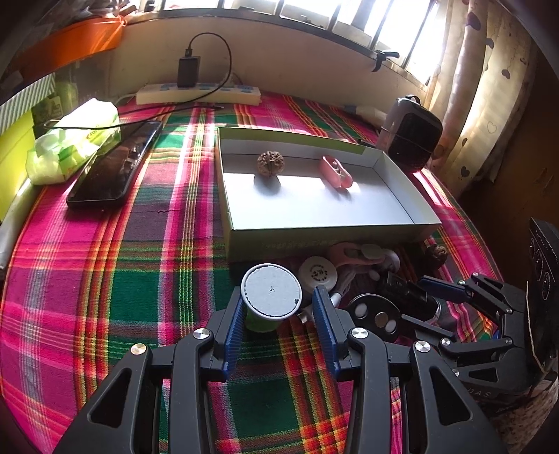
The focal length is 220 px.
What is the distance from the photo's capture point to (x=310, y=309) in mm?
136

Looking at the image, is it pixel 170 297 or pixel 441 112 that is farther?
pixel 441 112

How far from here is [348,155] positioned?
0.275 metres

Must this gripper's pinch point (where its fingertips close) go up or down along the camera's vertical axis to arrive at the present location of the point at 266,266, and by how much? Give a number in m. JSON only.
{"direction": "up", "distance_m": 0.019}

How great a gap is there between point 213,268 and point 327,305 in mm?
84

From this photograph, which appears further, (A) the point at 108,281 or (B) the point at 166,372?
(A) the point at 108,281

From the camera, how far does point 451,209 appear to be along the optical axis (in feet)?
1.115

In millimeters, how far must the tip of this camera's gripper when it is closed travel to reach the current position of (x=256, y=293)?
25

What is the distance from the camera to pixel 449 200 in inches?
14.43

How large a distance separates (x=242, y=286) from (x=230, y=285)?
1.34 inches

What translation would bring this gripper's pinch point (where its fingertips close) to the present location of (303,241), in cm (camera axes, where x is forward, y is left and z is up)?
(1.8, -1.7, 3.2)

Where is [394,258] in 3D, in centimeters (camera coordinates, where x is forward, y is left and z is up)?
(16.3, -9.8, -1.8)

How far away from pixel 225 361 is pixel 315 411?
0.081 meters

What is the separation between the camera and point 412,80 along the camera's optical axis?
45.7cm

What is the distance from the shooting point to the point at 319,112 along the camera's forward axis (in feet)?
1.458

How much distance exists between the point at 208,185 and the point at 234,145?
6.4 centimetres

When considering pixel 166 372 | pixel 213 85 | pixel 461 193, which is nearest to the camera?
pixel 166 372

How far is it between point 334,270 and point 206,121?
0.285m

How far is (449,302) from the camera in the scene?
0.180 m

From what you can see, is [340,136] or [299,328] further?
[340,136]

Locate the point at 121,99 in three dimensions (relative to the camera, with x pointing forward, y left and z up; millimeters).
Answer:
(305, 351, 307)

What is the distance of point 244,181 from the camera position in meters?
0.206

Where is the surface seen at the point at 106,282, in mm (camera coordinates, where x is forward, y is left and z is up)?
(113, 122, -32)

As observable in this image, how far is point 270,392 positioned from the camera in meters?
0.103

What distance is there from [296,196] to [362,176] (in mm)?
128

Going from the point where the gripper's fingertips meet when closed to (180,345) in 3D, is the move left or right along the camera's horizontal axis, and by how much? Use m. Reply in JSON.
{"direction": "left", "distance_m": 0.037}

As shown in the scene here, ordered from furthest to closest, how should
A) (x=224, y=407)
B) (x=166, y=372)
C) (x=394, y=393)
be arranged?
(x=394, y=393), (x=224, y=407), (x=166, y=372)
